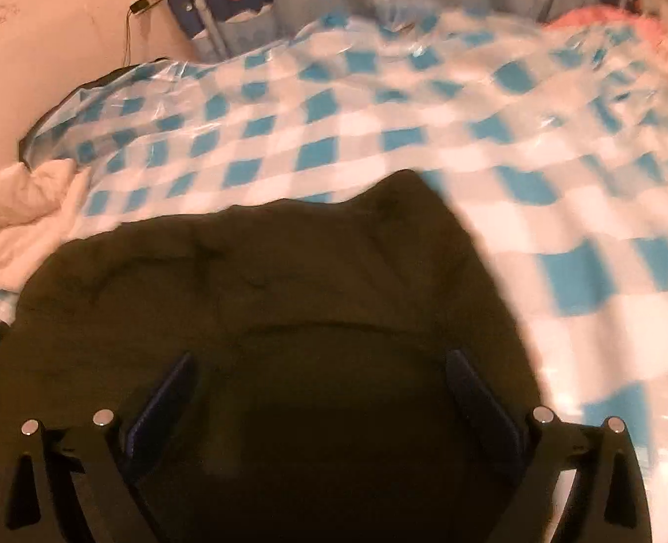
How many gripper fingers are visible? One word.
Two
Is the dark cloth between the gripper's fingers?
Yes, the dark cloth lies between the gripper's fingers.
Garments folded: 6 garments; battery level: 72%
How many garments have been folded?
6 garments have been folded.
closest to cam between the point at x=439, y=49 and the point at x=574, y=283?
the point at x=574, y=283
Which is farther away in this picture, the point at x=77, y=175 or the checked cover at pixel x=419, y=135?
the point at x=77, y=175
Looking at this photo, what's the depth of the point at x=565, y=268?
roughly 17.6 cm
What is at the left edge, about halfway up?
It is a bunched-up, pale pinkish cloth.
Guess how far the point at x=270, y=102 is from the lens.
roughly 46.1 cm
